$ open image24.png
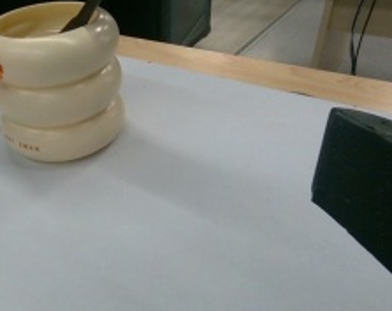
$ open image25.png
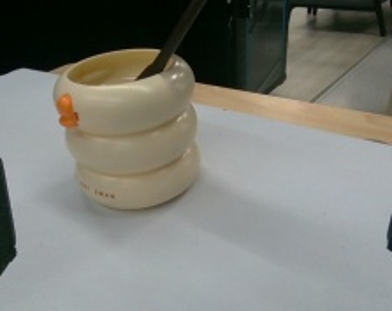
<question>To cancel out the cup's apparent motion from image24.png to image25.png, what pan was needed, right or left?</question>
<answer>Right.</answer>
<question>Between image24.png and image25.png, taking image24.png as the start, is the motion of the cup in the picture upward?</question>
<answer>No.</answer>
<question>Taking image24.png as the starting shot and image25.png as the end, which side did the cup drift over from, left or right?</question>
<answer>Left.</answer>
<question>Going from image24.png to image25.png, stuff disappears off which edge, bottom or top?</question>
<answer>Bottom.</answer>
